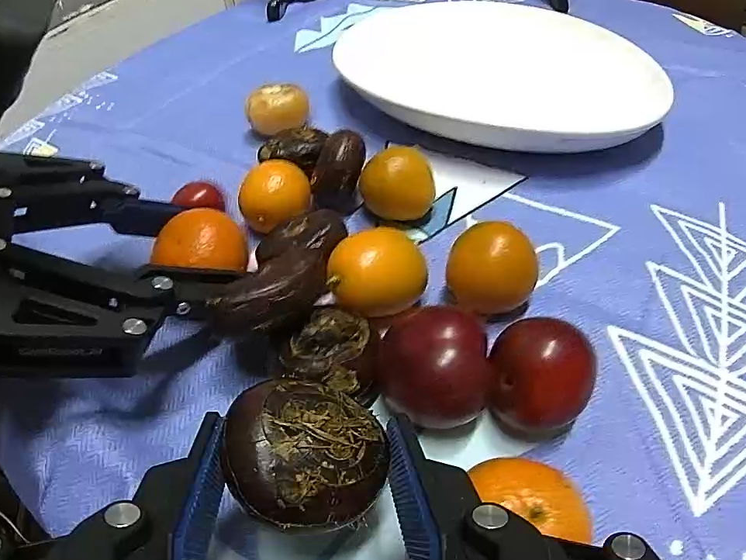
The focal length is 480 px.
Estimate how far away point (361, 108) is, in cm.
32.0
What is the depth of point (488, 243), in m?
0.171
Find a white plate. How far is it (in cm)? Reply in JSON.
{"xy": [475, 72], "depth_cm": 32.7}
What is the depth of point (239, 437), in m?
0.110
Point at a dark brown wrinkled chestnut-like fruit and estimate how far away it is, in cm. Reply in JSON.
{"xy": [303, 457], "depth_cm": 10.5}
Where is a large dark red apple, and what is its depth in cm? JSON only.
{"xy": [432, 356], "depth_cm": 14.2}
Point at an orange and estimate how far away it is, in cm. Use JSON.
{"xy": [492, 261], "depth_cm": 16.9}
